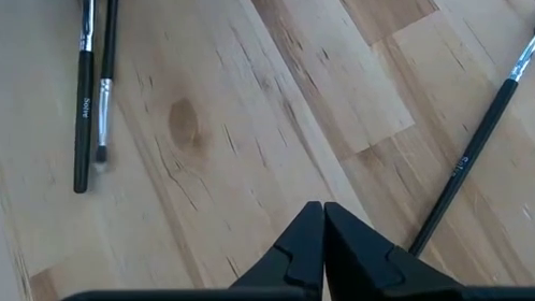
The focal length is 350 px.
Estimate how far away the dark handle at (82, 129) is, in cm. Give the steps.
Physical size ≈ 8.3 cm
Edges: (80, 193), (86, 52)
Size in pixels = √((86 - 80)² + (193 - 52)²) = 141 px
Distance from the camera = focal length · physical size / size in pixels = 350 · 8.3 / 141 = 20.6 cm
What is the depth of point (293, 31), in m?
0.20
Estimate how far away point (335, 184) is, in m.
0.17
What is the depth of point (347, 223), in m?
0.09
